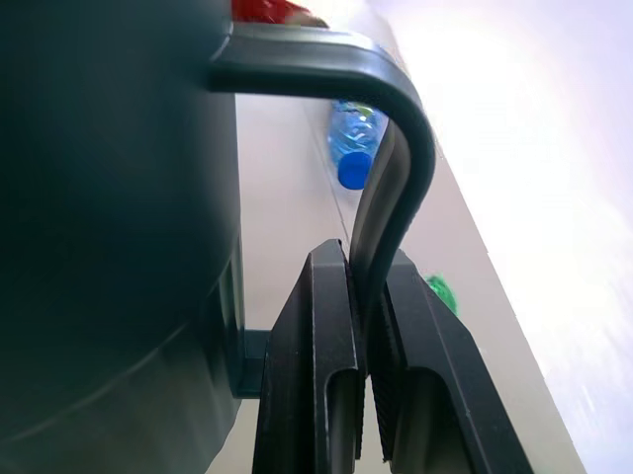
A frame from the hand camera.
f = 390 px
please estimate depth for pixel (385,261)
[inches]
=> 2.5 in
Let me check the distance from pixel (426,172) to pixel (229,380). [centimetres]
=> 6.7 cm
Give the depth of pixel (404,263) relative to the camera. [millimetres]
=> 76 mm
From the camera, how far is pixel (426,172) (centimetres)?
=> 5.7 cm
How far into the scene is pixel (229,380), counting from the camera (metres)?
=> 0.093 m
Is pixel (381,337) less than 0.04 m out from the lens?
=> no
